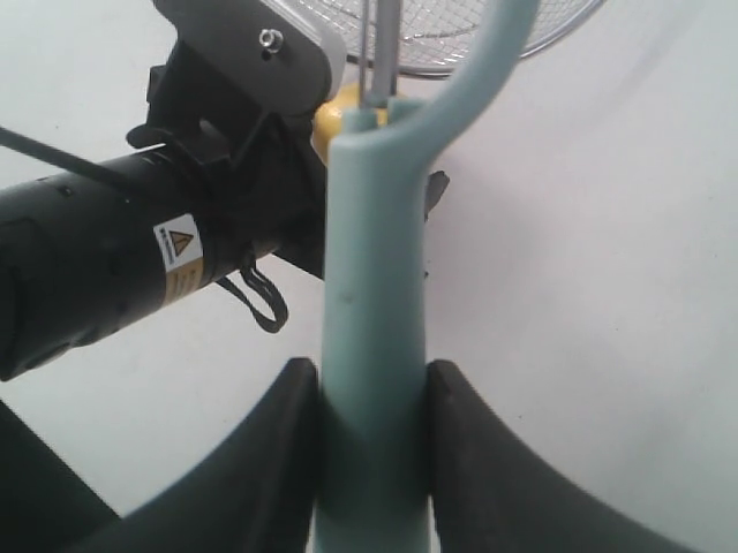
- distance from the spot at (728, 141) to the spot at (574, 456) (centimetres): 19
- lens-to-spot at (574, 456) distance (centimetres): 31
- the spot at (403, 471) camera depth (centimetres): 10
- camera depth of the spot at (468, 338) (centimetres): 32
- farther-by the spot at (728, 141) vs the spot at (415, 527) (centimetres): 21
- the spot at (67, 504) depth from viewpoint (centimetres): 34
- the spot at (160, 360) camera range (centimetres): 34
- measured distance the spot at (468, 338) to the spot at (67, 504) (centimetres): 26
